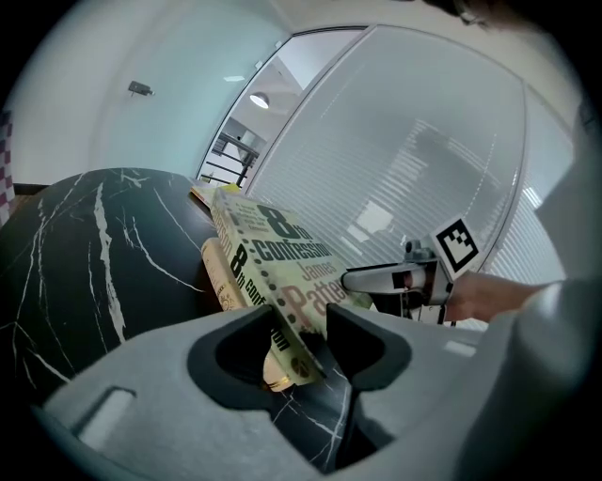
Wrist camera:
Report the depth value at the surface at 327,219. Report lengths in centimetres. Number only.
60.5
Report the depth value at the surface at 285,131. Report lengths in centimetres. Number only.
71.8
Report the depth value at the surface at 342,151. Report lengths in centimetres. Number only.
60.2
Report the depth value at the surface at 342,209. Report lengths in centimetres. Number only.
58.4
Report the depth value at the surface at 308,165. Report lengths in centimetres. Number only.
65.8
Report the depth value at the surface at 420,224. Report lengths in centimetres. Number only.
46.2
